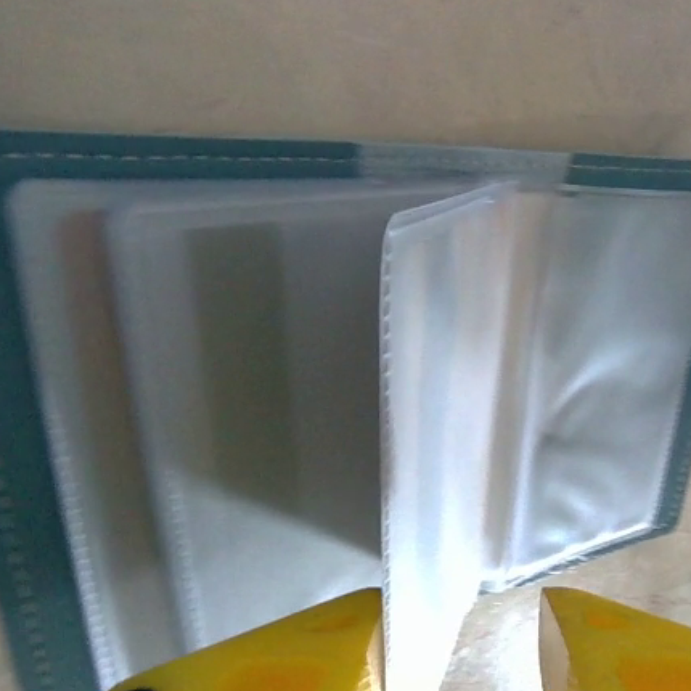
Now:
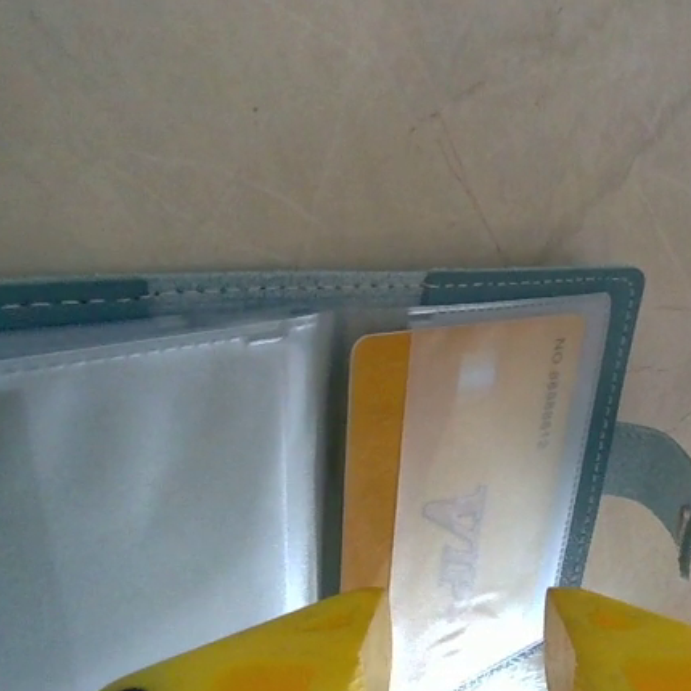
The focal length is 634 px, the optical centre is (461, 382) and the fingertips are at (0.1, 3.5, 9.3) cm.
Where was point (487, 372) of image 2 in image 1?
[614, 250]
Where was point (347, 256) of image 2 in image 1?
[501, 136]
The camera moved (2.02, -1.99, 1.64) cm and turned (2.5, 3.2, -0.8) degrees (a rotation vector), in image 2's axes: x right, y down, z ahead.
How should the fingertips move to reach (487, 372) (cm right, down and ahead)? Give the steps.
Match in image 1: (614, 250)
Lens distortion: small
Corrected for the turn = (614, 250) rotated by (-2.5, -3.2, 0.8) degrees = (578, 282)
Parallax in x = 578 - 487 = 91 px
Pixels from centre = 578 - 461 = 117 px
Depth = (focal length * move right - pixels from centre * move ahead) / parallax = (634 * 2.02 - 117 * 1.64) / 91 = (1280.68 - 191.88) / 91 = 1088.8 / 91 = 12.0 cm
Right of the camera = (x - centre x) * depth / focal length = (487 - 461) * 12.0 / 634 = 0.5 cm
Down from the camera = (y - centre y) * depth / focal length = (372 - 382) * 12.0 / 634 = -0.2 cm
From the fingertips = (right, down, depth) - fingertips = (0.5, -0.2, 12.0) - (0.1, 3.5, 9.3) = (0.4, -3.7, 2.7) cm
Is that point where the fingertips would close? no
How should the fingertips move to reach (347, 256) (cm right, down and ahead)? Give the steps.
Match in image 1: (501, 136)
Lens distortion: small
Corrected for the turn = (501, 136) rotated by (-2.5, -3.2, 0.8) degrees = (468, 168)
Parallax in x = 468 - 347 = 121 px
Pixels from centre = 468 - 461 = 7 px
Depth = (focal length * move right - pixels from centre * move ahead) / parallax = (634 * 2.02 - 7 * 1.64) / 121 = (1280.68 - 11.48) / 121 = 1269.2 / 121 = 10.5 cm
Right of the camera = (x - centre x) * depth / focal length = (347 - 461) * 10.5 / 634 = -1.9 cm
Down from the camera = (y - centre y) * depth / focal length = (256 - 382) * 10.5 / 634 = -2.1 cm
From the fingertips = (right, down, depth) - fingertips = (-1.9, -2.1, 10.5) - (0.1, 3.5, 9.3) = (-2.0, -5.6, 1.2) cm
Is that point where the fingertips would close? no
